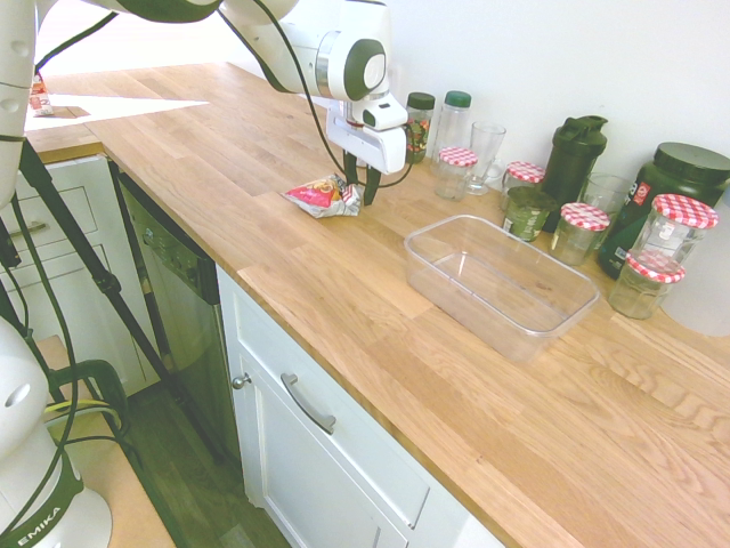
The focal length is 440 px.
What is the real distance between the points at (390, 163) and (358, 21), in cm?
21.8
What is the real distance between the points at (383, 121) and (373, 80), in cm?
7.3
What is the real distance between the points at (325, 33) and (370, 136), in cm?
18.6
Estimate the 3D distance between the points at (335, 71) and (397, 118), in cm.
14.6
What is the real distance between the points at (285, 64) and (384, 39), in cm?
16.2
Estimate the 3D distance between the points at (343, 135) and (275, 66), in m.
0.209
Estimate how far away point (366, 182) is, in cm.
83.8
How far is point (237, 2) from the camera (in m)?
0.437
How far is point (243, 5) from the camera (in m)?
0.439
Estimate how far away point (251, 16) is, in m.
0.467
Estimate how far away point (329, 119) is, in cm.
85.2
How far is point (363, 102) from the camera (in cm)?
72.9
